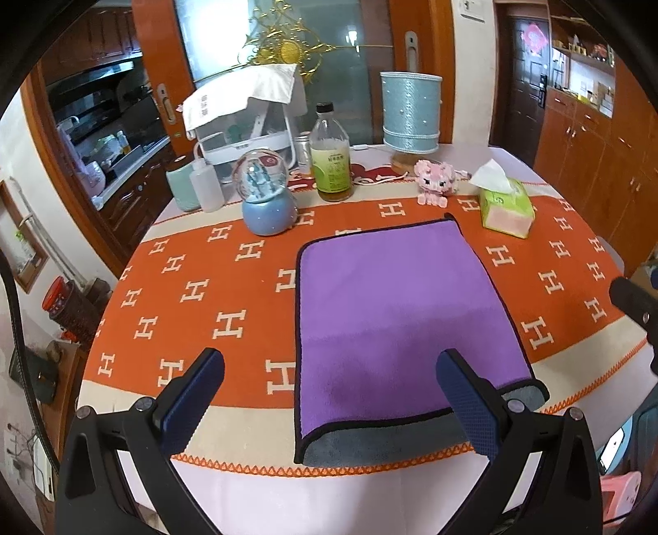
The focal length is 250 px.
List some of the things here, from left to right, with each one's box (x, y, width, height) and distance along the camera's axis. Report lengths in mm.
- orange tablecloth: [81, 181, 564, 296]; 401 mm
- white towel: [183, 64, 124, 68]; 439 mm
- white squeeze bottle: [190, 143, 35, 69]; 501 mm
- blue snow globe: [232, 149, 66, 87]; 390 mm
- purple cloth: [296, 221, 237, 217]; 318 mm
- green labeled bottle: [310, 102, 43, 100]; 403 mm
- light blue table lamp: [381, 72, 61, 99]; 404 mm
- pink plush toy: [414, 160, 43, 48]; 425 mm
- green tissue pack: [480, 179, 55, 60]; 351 mm

